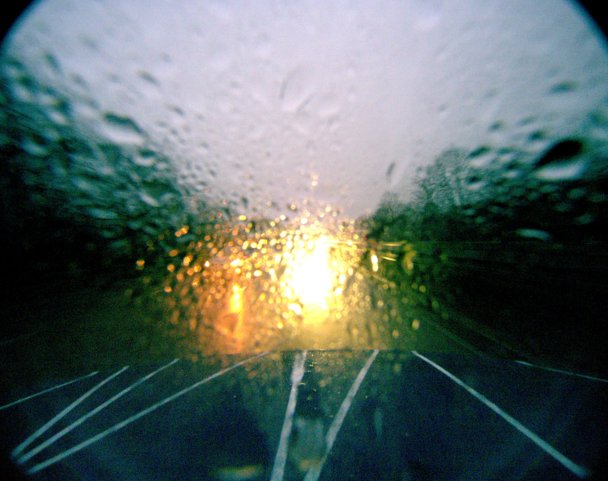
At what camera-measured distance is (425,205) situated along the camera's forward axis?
41286mm

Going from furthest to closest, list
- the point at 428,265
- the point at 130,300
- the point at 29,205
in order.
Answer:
the point at 29,205 > the point at 130,300 > the point at 428,265

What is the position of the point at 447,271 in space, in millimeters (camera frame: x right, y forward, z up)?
(3740, 5600, -747)

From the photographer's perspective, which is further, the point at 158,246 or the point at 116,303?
the point at 158,246

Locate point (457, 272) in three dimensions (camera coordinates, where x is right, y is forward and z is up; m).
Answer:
(3.75, 5.24, -0.72)

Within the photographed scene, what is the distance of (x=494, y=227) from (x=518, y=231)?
676cm

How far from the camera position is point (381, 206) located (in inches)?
2573

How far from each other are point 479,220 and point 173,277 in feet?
103

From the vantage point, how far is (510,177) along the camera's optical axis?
21231 millimetres

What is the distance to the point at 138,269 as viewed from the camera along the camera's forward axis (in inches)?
516

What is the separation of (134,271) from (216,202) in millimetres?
26818

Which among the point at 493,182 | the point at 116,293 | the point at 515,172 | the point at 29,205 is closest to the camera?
the point at 116,293

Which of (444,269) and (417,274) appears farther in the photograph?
(417,274)

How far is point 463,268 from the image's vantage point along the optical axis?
18.8 ft

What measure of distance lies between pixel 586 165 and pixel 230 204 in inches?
1570

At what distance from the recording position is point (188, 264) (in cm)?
1875

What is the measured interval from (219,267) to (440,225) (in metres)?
36.0

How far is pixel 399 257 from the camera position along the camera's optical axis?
30.9 ft

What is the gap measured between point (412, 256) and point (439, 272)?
11.0ft

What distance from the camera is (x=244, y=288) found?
7.97 meters

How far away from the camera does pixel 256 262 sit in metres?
13.3

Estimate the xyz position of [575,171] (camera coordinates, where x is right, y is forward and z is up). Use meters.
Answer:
(19.30, 15.21, 5.08)

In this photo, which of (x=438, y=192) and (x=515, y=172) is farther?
(x=438, y=192)
